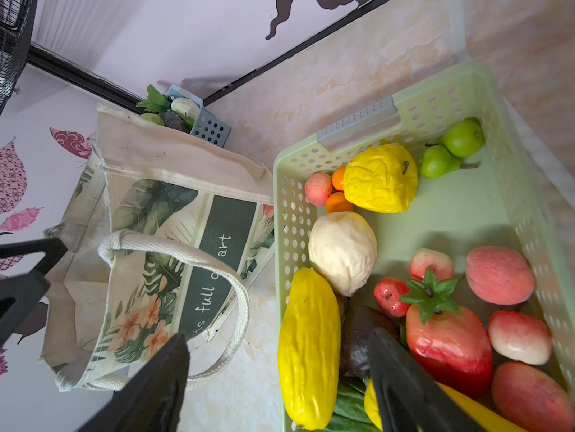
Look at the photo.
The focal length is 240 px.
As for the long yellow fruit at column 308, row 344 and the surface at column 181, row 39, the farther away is the surface at column 181, row 39.
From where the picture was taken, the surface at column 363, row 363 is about 8 in away.
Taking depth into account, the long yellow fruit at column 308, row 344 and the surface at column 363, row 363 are 2 in apart.
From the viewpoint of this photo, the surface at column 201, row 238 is 11 in away.
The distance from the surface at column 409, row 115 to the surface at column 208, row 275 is 11 in.
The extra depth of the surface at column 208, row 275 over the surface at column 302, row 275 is 2 in.
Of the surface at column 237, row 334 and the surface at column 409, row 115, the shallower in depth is the surface at column 409, row 115.
